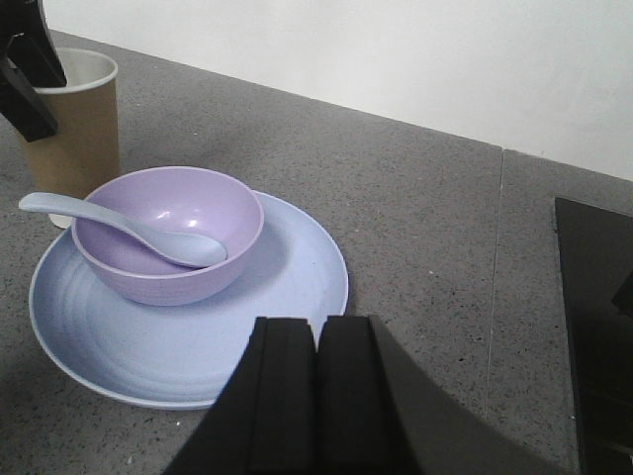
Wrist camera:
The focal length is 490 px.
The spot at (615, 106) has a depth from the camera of 59 cm.
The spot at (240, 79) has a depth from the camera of 74 cm.
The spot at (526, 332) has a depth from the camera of 40 cm.
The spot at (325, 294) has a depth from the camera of 38 cm.
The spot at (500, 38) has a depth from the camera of 59 cm.
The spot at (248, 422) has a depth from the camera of 8 cm.
